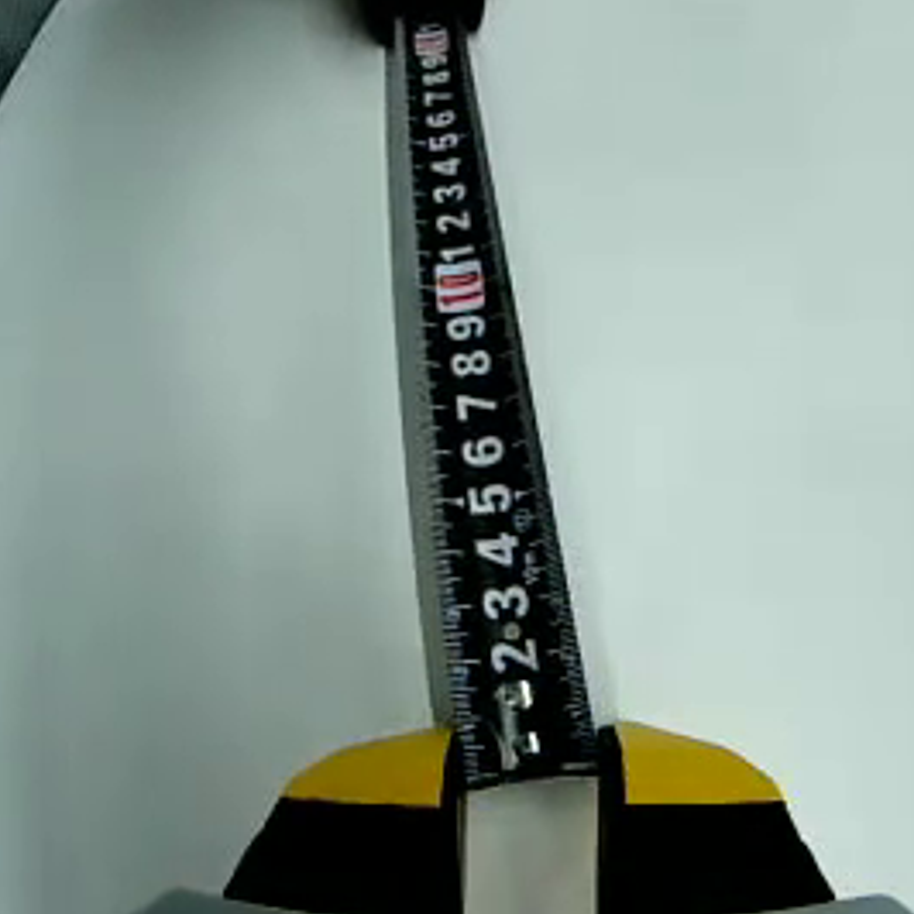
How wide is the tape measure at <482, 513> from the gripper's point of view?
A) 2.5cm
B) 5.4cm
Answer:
A)
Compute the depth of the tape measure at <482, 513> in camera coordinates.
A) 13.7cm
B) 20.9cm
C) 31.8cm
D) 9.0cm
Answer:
A)
